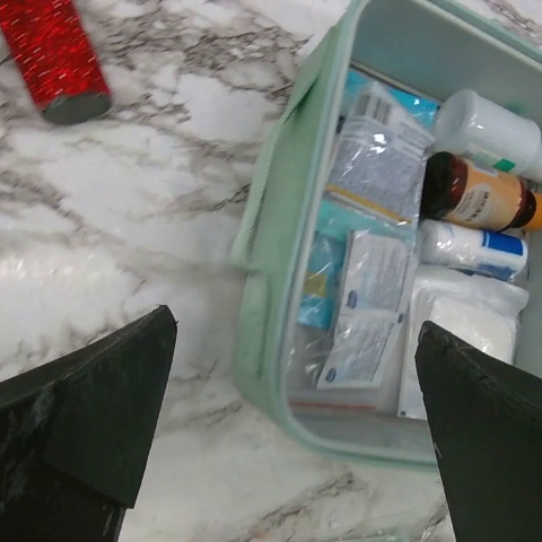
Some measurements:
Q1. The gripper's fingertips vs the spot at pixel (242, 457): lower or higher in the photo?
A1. higher

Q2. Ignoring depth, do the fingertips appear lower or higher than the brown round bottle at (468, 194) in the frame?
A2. lower

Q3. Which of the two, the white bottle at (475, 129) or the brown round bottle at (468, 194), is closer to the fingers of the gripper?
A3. brown round bottle

